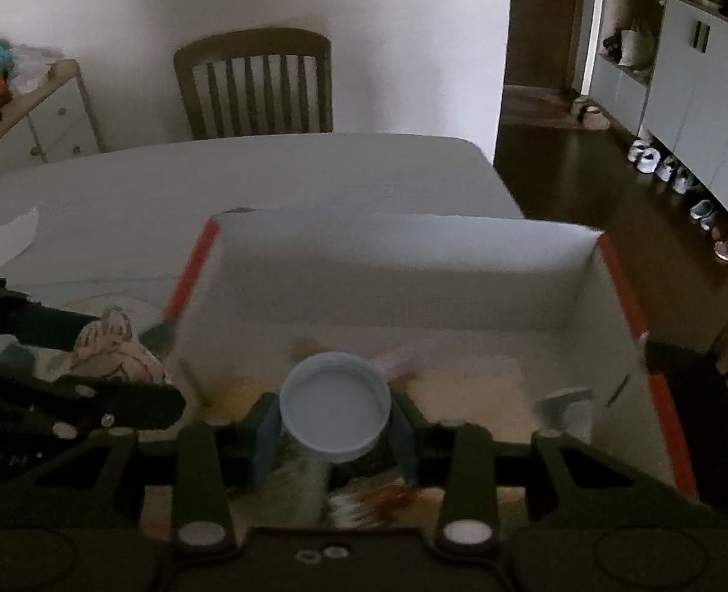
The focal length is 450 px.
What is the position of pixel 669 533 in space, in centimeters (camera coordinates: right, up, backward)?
(4.6, -3.5, -4.9)

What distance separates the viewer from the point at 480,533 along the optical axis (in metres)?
0.058

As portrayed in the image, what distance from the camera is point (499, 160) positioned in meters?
2.030

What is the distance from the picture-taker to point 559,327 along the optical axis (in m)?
0.345

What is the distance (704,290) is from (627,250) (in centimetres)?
37.6

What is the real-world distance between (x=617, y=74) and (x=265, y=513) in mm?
2855

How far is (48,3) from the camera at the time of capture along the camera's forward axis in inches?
33.86

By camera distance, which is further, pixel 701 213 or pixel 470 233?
pixel 701 213

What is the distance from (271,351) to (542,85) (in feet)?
9.977

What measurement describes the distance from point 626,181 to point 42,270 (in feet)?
7.703

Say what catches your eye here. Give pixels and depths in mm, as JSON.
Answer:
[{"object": "dark brown chair", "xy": [254, 81], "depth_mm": 1145}, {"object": "pale table", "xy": [238, 175], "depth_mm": 533}, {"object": "white lid", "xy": [335, 415], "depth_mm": 139}, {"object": "red box", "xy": [619, 284], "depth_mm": 252}]

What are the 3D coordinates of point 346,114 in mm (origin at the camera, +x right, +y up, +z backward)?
(-48, 536, -1255)

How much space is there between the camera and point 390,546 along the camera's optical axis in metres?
0.055

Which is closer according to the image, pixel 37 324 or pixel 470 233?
pixel 37 324

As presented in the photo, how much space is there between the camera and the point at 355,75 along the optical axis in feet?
3.840

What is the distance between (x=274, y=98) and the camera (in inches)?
46.20

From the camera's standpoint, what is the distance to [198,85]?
1.133 m

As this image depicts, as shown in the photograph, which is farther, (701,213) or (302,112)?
(701,213)
